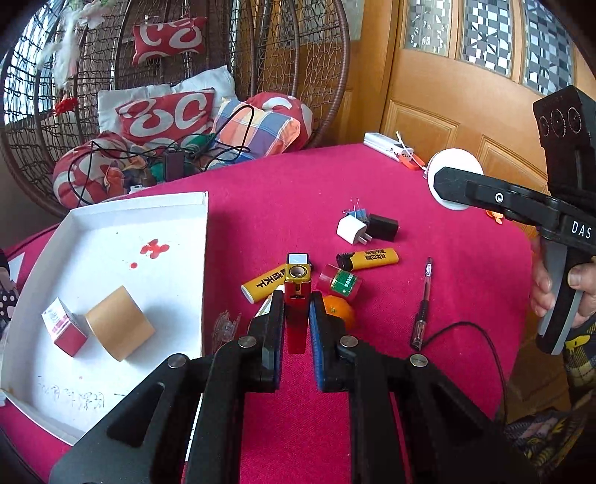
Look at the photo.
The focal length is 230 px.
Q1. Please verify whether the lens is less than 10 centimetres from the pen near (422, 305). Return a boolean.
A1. False

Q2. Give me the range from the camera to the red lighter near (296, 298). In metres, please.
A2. Roughly 0.106 metres

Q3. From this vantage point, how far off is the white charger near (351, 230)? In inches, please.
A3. Roughly 11.1 inches

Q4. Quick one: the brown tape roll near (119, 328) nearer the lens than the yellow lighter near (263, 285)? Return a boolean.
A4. True

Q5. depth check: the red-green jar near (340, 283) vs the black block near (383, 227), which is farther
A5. The black block

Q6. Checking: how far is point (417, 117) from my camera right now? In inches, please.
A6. Roughly 21.1 inches

